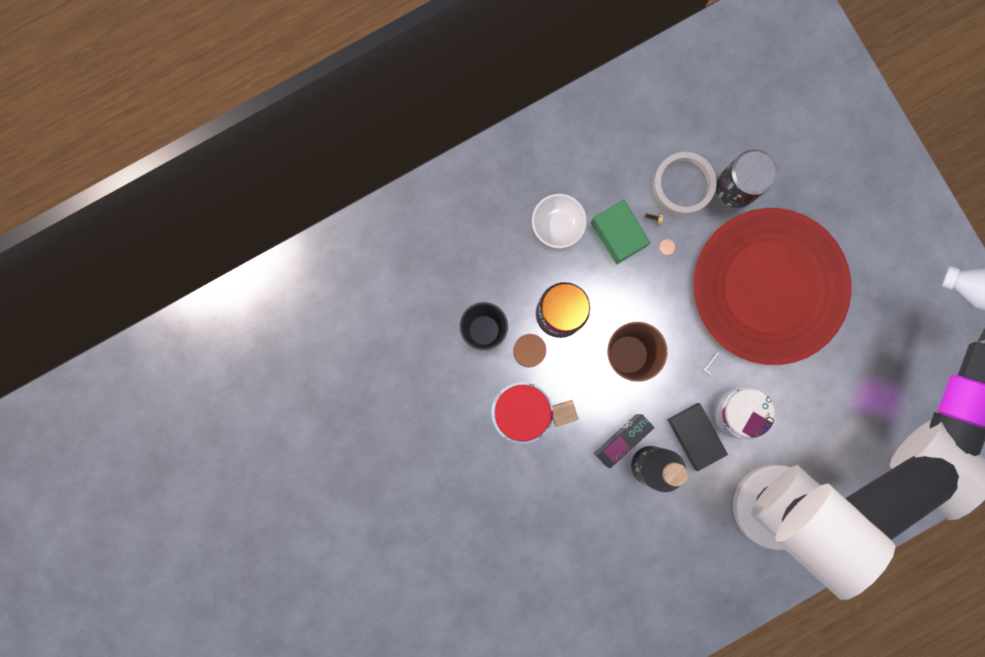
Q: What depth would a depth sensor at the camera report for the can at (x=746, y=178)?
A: roughly 1.64 m
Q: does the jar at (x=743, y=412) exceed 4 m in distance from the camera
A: no
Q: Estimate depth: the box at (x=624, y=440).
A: roughly 1.66 m
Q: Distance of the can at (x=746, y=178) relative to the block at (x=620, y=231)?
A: roughly 0.20 m
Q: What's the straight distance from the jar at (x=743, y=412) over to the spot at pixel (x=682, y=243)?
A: roughly 0.28 m
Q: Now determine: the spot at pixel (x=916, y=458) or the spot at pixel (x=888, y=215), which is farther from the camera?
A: the spot at pixel (x=888, y=215)
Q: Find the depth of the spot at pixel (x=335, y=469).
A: roughly 1.73 m
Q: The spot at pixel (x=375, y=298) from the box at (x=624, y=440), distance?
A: roughly 0.43 m
